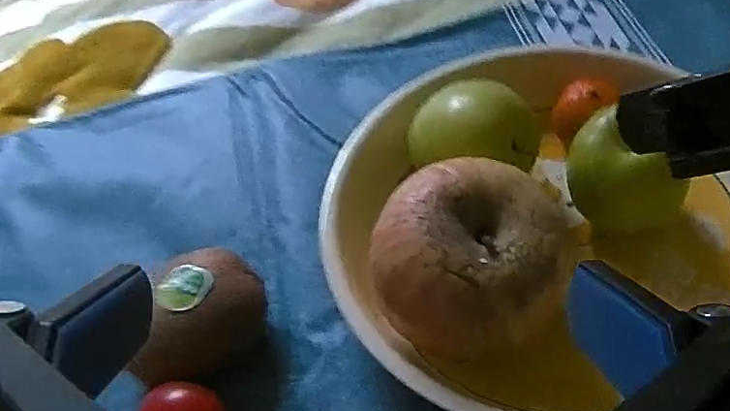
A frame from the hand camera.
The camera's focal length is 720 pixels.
(1) For an arm entering from the right edge of the camera's view, which of the brownish apple at (471, 266) or the kiwi at (207, 296) is first in line?
Solution: The brownish apple.
(2) Suppose a bug flipped the camera feed horizontally. Would the brownish apple at (471, 266) then show up to the left or right of the kiwi at (207, 296)?
Solution: Left.
